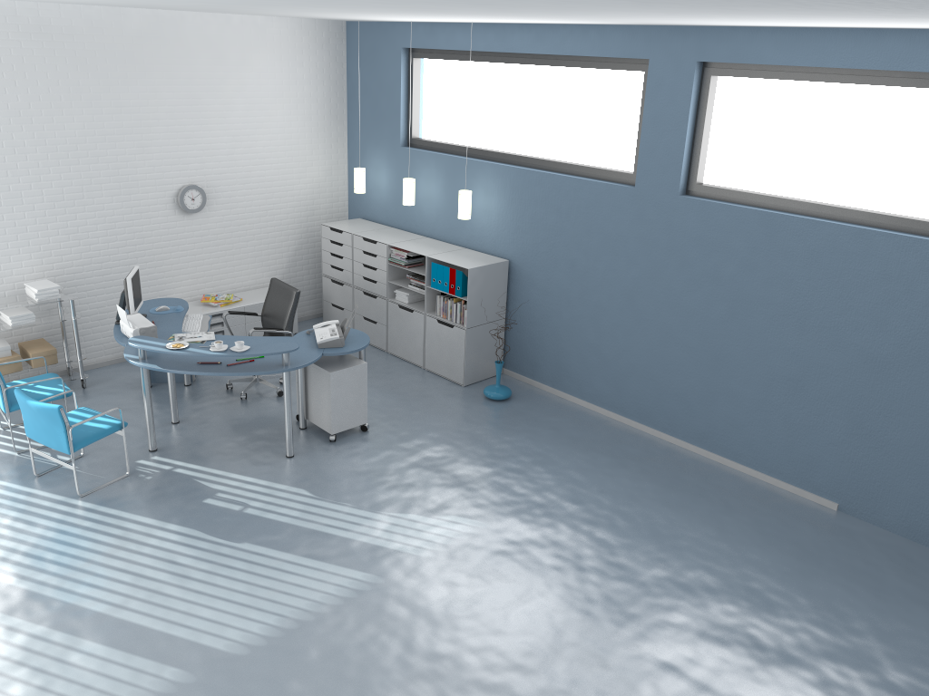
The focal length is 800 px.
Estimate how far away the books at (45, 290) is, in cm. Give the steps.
Edges: (25, 289), (60, 288)
Actual span: about 30.0 cm
Span in pixels = sqrt((60 - 25)^2 + (289 - 288)^2) = 35 px
Depth = focal length * actual span / span in pixels = 800 * 30.0 / 35 = 685.7 cm
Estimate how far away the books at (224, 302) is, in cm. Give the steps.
Edges: (201, 303), (241, 297)
Actual span: about 41.3 cm
Span in pixels = sqrt((241 - 201)^2 + (303 - 297)^2) = 40 px
Depth = focal length * actual span / span in pixels = 800 * 41.3 / 40 = 826.0 cm
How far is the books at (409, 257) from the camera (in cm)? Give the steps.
Edges: (389, 257), (424, 260)
Actual span: about 34.3 cm
Span in pixels = sqrt((424 - 389)^2 + (260 - 257)^2) = 35 px
Depth = focal length * actual span / span in pixels = 800 * 34.3 / 35 = 784.0 cm
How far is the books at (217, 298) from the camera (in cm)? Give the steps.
Edges: (200, 300), (238, 298)
Actual span: about 37.9 cm
Span in pixels = sqrt((238 - 200)^2 + (300 - 298)^2) = 38 px
Depth = focal length * actual span / span in pixels = 800 * 37.9 / 38 = 797.9 cm
